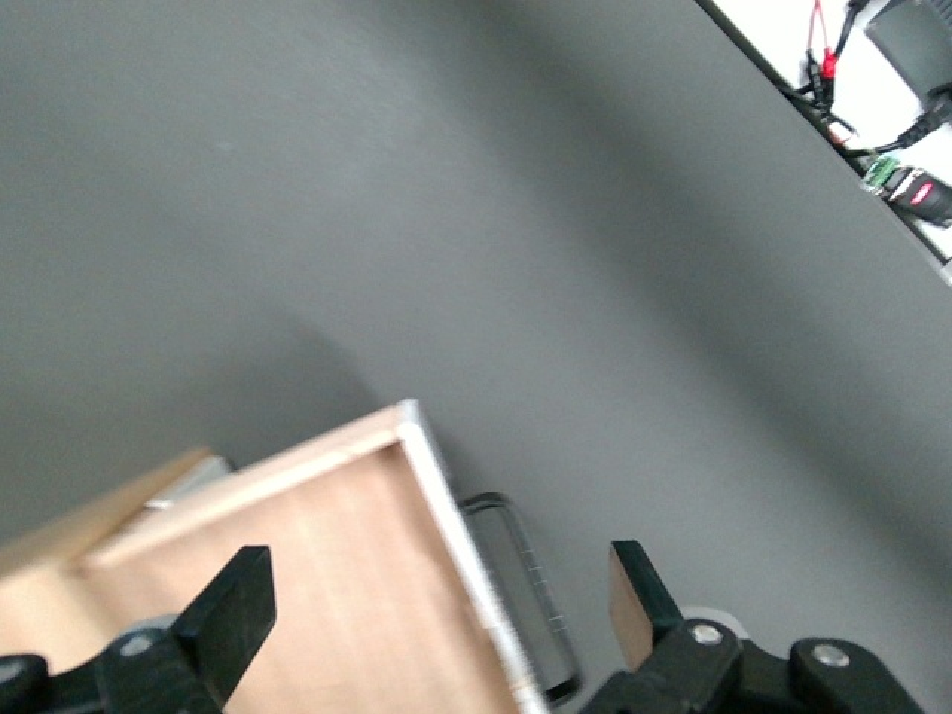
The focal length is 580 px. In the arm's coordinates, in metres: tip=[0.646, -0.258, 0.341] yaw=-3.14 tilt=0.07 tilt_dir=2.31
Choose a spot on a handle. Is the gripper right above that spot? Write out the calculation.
Handle: pixel (540, 585)
Spot straight below the gripper: (450, 378)
Gap right in the picture ≈ 0.081 m
Gap up in the picture ≈ -0.201 m
Picture right, in the arm's axes = (cos(yaw), sin(yaw)) = (cos(-3.14), sin(-3.14)) = (-1.000, -0.002)
Picture up, in the arm's axes = (-sin(yaw), cos(yaw)) = (0.002, -1.000)
Move = gap right × picture right + gap up × picture up = 0.081 × (-1.000, -0.002) + (-0.201) × (0.002, -1.000) = (-0.081, 0.201) m
Goal = tip + move = (0.646, -0.258) + (-0.081, 0.201) = (0.565, -0.057) m
Length of the move = √((-0.081)² + 0.201²) = 0.217 m
Lined up (within 0.02 m)? 0.217 ≥ 0.02, so no
